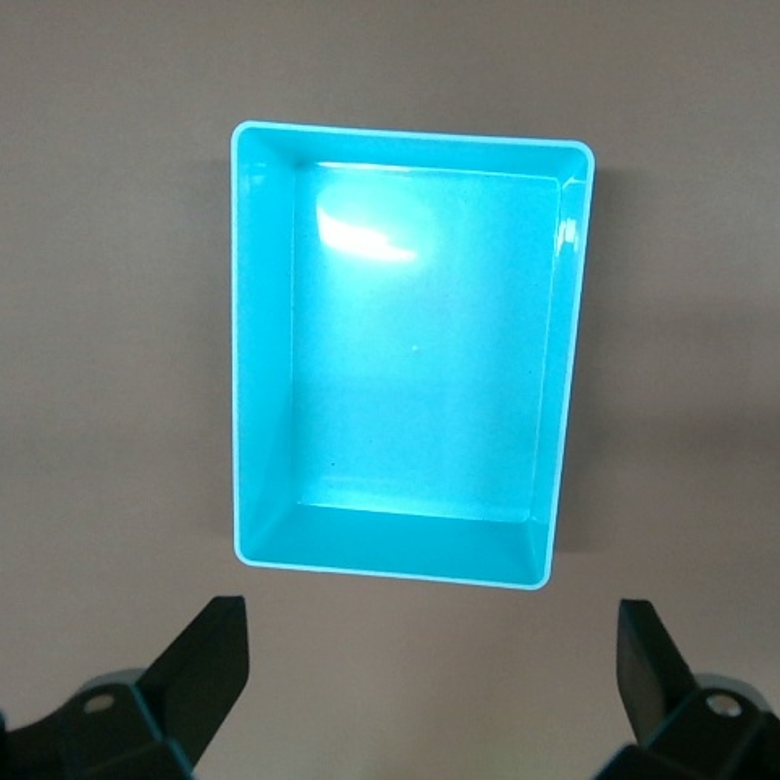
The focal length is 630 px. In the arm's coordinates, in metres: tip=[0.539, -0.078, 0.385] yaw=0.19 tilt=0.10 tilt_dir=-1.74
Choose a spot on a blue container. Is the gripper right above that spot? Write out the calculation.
Blue container: pixel (407, 264)
Spot straight below the gripper: (475, 388)
Error right in the image ≈ -0.054 m
Error up in the image ≈ 0.107 m
Image right, in the arm's axes = (cos(yaw), sin(yaw)) = (cos(0.19), sin(0.19)) = (0.982, 0.189)
Image up, in the arm's axes = (-sin(yaw), cos(yaw)) = (-0.189, 0.982)
Move = error right · image right + error up · image up = -0.054 · (0.982, 0.189) + 0.107 · (-0.189, 0.982) = (-0.073, 0.095) m
New position = tip + move = (0.539, -0.078) + (-0.073, 0.095) = (0.466, 0.017) m
Length of the move = √((-0.073)² + 0.095²) = 0.120 m
Lined up (within 0.02 m)? 0.120 ≥ 0.02, so no
